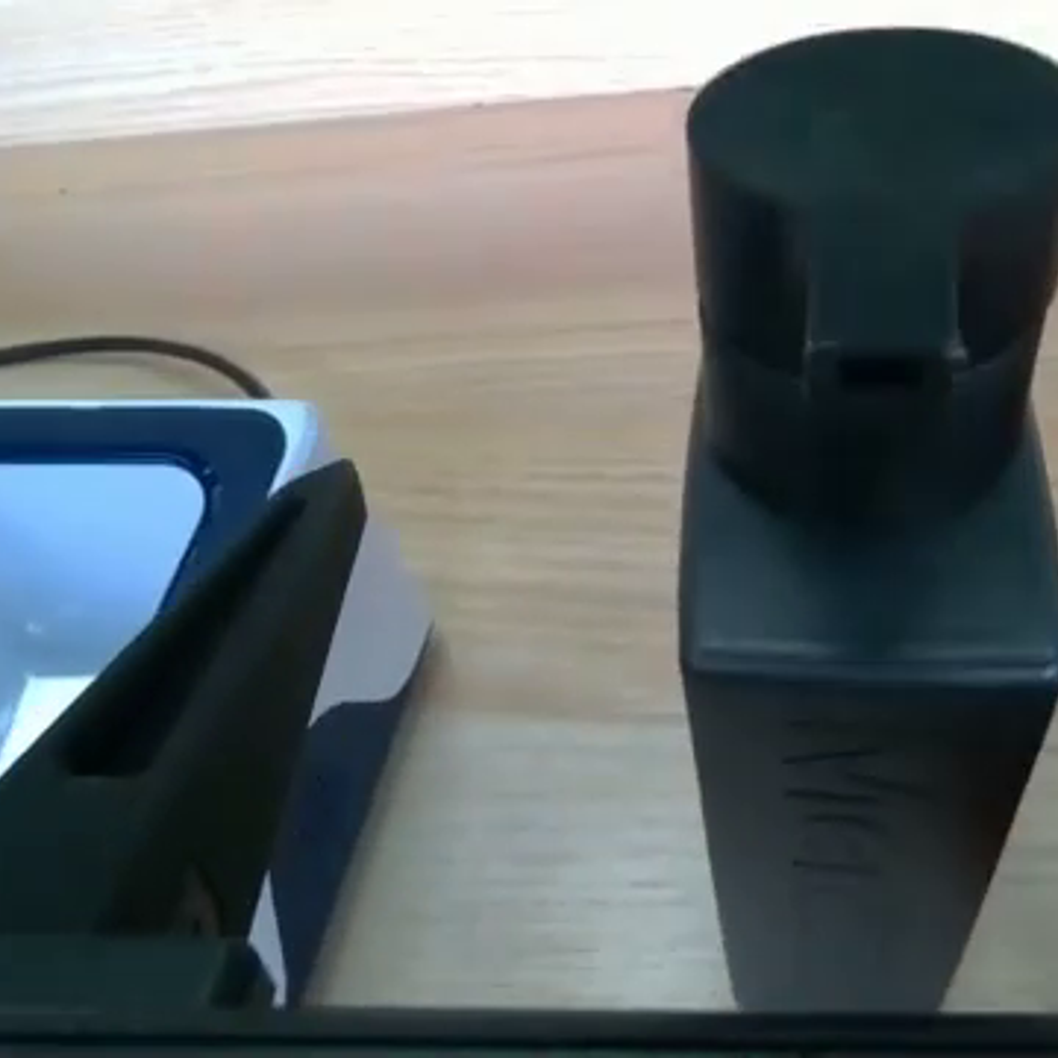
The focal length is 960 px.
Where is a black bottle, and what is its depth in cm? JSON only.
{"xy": [883, 136], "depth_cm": 7.1}
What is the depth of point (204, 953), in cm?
6.1
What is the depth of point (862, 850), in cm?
10.3
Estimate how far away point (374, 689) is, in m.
0.19
